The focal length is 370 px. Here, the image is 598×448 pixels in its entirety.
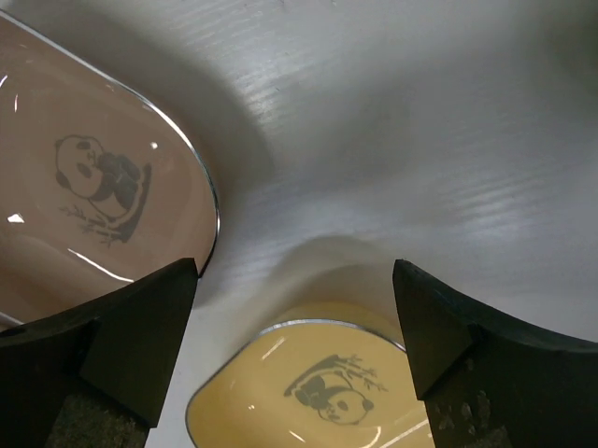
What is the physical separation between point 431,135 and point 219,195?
99 millimetres

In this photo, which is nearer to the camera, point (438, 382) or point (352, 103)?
point (438, 382)

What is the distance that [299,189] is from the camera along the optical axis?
168 millimetres

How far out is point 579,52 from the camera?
0.129m

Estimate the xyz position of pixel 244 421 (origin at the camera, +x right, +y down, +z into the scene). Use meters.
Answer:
(-0.039, 0.124, 0.226)

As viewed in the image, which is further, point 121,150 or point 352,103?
point 121,150

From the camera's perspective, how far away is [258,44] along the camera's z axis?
0.144m

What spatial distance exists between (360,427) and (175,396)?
12.3 centimetres

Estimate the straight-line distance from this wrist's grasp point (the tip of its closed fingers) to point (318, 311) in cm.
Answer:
3.3

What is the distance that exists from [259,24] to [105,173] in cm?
10.4

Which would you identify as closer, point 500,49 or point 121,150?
point 500,49

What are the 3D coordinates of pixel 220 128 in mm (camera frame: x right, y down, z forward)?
(-38, -41, 161)

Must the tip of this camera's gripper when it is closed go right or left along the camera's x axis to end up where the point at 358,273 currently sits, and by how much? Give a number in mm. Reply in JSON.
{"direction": "right", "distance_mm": 31}

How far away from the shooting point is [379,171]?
15.8cm

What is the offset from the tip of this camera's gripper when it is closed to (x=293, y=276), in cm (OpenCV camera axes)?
(-0.1, 0.9, 3.9)

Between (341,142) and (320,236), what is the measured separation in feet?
0.152

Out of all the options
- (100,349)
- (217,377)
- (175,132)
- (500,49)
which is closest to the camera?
(100,349)

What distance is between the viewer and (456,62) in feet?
0.446

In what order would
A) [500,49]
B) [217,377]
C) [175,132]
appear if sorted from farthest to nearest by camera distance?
[217,377] → [175,132] → [500,49]

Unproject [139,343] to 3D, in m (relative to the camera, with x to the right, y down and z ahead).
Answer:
(-0.046, 0.034, 0.100)

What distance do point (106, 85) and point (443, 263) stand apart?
0.568 feet

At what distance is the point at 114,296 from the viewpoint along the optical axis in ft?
0.327

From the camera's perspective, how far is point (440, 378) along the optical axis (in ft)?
0.316

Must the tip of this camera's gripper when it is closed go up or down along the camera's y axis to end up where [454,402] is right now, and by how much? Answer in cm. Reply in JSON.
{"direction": "down", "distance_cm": 2.5}

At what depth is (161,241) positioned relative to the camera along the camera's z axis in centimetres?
19.2

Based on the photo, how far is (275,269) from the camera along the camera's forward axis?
0.188 m

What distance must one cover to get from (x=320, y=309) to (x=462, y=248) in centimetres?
7.1
